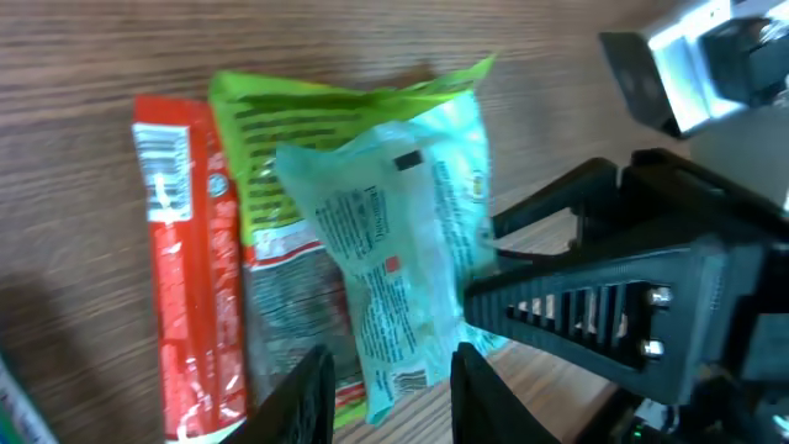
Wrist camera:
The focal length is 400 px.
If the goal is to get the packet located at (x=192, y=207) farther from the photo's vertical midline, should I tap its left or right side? right
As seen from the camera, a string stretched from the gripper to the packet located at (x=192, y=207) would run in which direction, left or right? left
